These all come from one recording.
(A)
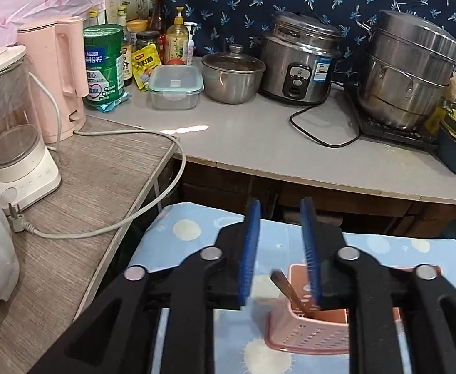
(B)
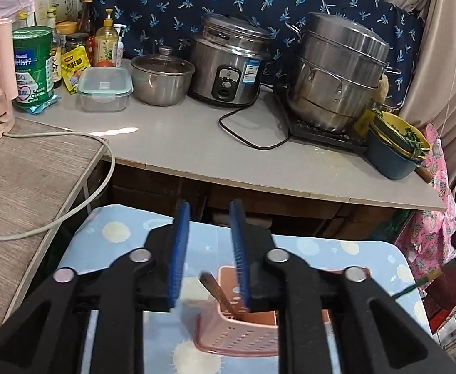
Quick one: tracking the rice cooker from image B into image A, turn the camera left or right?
Right

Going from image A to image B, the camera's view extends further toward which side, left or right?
Right

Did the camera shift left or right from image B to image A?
Left

